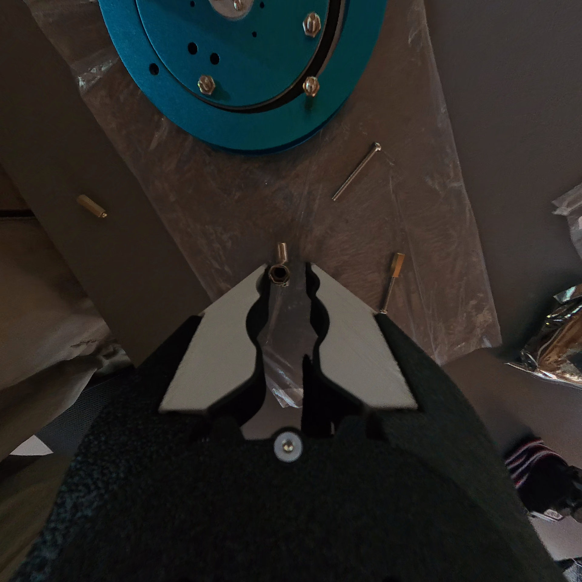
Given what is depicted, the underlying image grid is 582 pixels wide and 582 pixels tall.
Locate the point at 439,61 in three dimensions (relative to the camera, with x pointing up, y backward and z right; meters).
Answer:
(0.120, -0.127, 0.077)

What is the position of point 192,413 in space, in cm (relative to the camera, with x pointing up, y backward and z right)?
(-3.1, -6.2, -2.5)

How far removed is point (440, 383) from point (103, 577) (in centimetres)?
7.9

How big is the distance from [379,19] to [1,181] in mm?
242

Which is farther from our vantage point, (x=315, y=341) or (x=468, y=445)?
(x=315, y=341)

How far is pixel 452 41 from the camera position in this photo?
12.5cm

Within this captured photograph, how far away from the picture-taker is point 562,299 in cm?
15.7

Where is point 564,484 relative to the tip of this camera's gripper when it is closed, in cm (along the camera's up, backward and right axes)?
(-15.5, -2.4, 19.8)

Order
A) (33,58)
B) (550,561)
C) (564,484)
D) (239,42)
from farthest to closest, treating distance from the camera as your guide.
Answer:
(564,484) → (33,58) → (239,42) → (550,561)

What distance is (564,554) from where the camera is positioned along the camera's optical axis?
0.849 feet

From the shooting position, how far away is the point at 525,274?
0.534 feet

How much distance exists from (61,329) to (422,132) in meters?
0.287

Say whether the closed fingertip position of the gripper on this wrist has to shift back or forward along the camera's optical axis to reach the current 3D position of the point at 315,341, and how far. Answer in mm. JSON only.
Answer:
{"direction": "forward", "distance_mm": 27}

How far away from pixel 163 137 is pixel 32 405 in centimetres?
23.5

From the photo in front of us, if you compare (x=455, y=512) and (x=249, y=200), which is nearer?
(x=455, y=512)

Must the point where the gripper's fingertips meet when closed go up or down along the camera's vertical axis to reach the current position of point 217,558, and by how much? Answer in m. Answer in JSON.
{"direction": "down", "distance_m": 0.057}

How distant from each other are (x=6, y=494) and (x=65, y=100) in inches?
10.68

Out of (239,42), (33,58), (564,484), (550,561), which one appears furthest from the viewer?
(564,484)

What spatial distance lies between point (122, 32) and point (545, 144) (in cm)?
22.2

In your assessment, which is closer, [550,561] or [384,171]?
[550,561]

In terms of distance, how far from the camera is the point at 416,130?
5.42 inches

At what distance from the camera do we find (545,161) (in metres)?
0.141

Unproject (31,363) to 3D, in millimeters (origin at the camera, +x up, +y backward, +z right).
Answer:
(-53, -179, -190)

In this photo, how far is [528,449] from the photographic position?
0.658 feet

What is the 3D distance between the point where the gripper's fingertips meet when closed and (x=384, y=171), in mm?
80

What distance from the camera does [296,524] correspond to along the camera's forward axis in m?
0.041

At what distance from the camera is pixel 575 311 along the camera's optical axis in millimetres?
150
